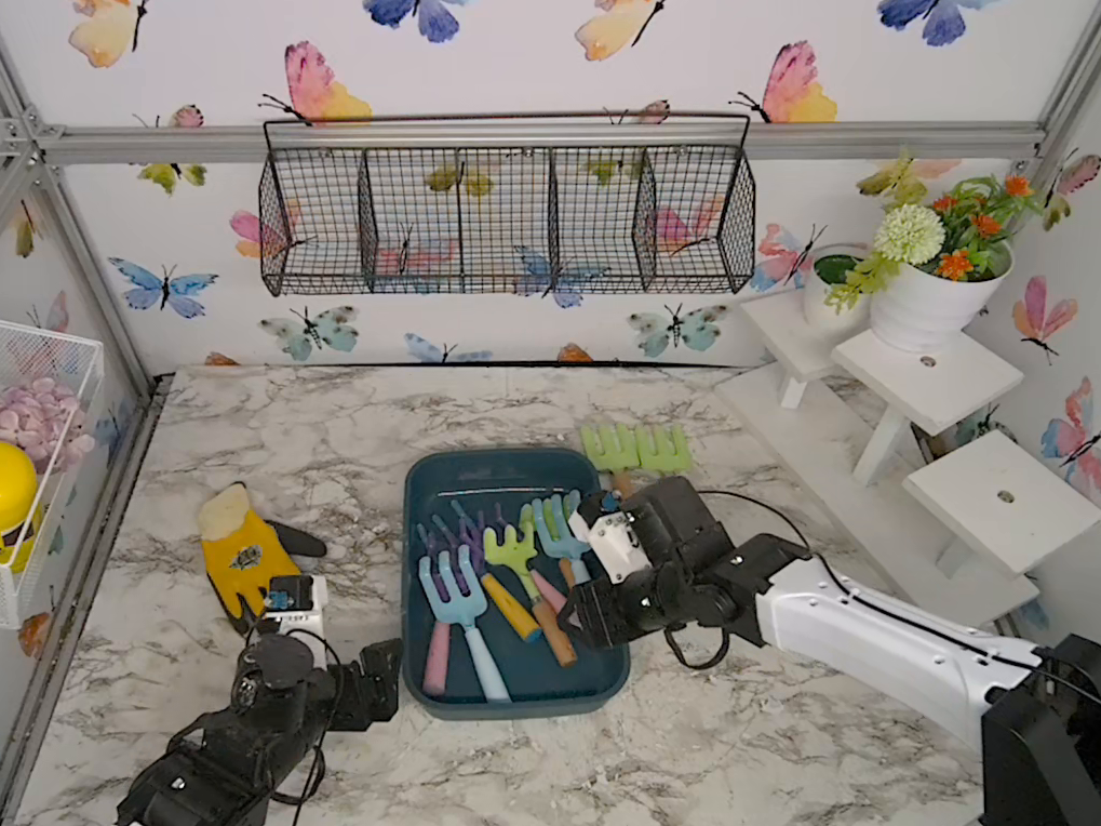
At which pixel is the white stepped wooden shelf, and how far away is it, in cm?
(957, 523), 88.2 cm
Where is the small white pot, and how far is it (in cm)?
(846, 318), 102.4 cm
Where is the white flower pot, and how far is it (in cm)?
(924, 309), 89.4 cm
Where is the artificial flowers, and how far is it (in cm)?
(966, 234), 84.3 cm
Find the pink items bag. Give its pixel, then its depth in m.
(44, 418), 0.705 m
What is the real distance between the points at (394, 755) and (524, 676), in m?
0.167
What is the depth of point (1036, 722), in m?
0.446
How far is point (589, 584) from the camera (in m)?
0.769
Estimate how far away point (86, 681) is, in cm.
93.8
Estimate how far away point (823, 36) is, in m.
0.893
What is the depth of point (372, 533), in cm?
106.7
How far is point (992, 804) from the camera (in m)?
0.476
